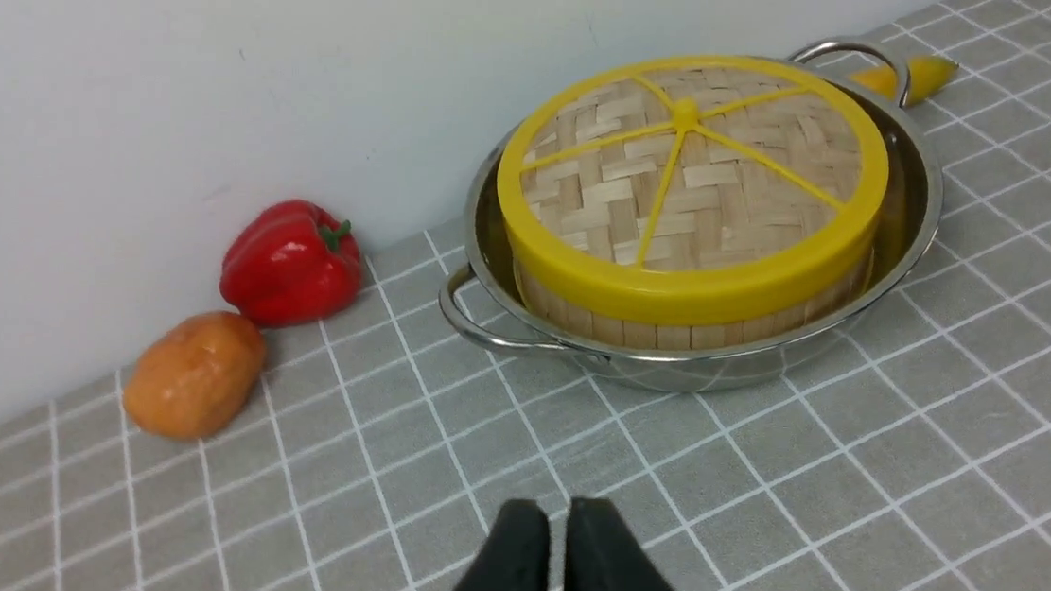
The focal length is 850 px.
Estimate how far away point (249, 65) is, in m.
0.526
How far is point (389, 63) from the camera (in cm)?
56.4
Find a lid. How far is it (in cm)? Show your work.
Position in the image: (691, 178)
Endpoints: (498, 191), (884, 191)
Apparent size = 884 - 498 = 386 px
Physical size ≈ 21.1 cm
Distance = focal length · physical size / apparent size = 850 · 21.1 / 386 = 46.5 cm
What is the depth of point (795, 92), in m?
0.517
